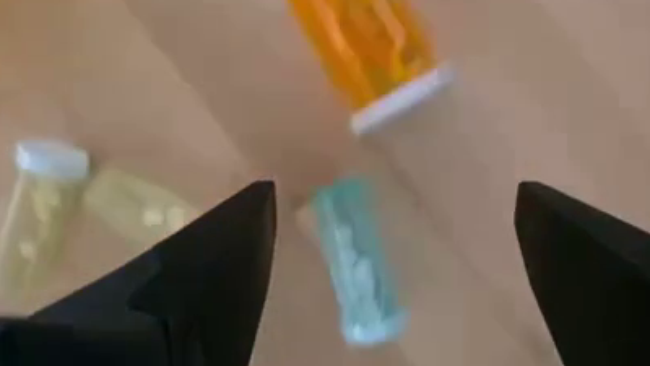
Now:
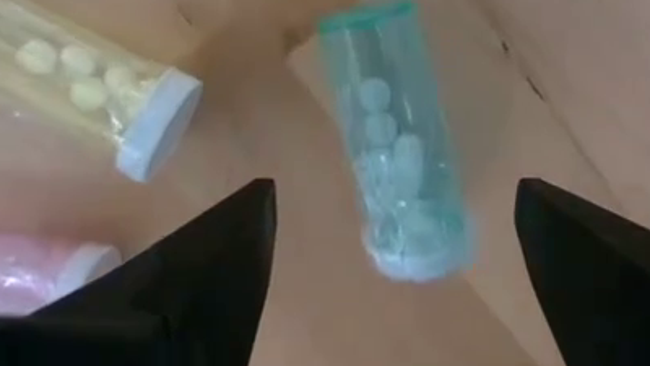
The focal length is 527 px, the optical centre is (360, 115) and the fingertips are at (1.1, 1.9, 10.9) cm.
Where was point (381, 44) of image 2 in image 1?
[346, 204]
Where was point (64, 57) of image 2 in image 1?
[168, 215]
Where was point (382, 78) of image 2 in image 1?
[348, 226]
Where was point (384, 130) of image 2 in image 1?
[349, 257]
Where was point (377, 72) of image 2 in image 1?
[345, 221]
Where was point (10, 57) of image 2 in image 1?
[140, 216]
